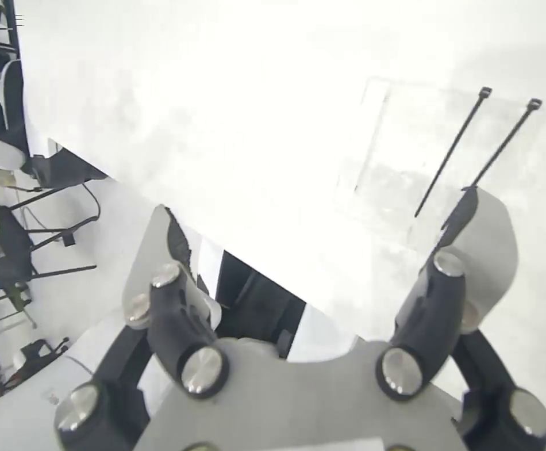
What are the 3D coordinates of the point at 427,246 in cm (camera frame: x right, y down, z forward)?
(12.2, 1.7, 18.5)

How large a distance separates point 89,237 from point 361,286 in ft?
9.527

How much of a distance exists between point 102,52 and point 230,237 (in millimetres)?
308

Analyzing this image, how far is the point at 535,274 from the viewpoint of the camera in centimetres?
14.3

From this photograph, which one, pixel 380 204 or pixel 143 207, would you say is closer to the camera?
pixel 380 204

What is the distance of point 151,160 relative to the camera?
1.299ft

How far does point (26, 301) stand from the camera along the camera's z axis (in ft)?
15.286

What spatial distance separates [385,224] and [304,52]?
0.165 metres

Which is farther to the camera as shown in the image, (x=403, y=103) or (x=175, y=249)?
(x=403, y=103)

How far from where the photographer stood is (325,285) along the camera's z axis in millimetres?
263

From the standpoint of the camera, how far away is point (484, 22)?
4.76 inches

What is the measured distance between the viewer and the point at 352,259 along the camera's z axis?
0.234 m

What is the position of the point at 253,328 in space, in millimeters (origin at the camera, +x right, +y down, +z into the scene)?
(-44, 293, 825)

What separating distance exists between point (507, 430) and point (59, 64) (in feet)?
2.056

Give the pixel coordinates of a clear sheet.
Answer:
[376,132]

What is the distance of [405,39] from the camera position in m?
0.151

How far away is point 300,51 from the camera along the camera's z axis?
0.669 ft

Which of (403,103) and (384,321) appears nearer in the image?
(403,103)
